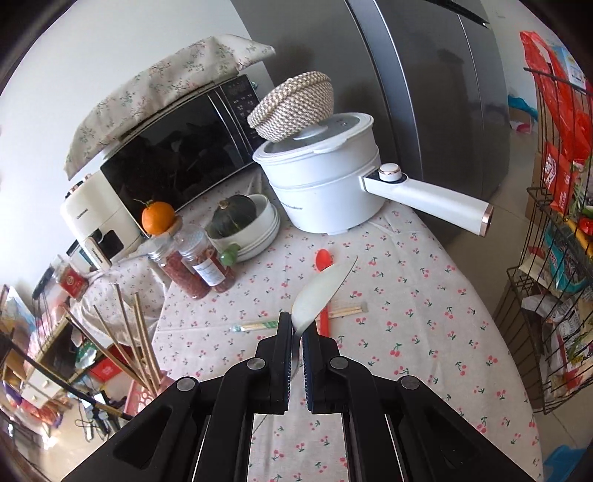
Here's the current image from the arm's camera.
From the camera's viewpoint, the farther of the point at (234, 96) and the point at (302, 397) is the point at (234, 96).
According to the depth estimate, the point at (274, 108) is 309 millimetres from the camera.
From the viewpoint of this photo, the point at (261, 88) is 571 millimetres away.
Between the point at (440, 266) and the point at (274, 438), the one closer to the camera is the point at (274, 438).
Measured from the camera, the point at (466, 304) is 236 millimetres away.
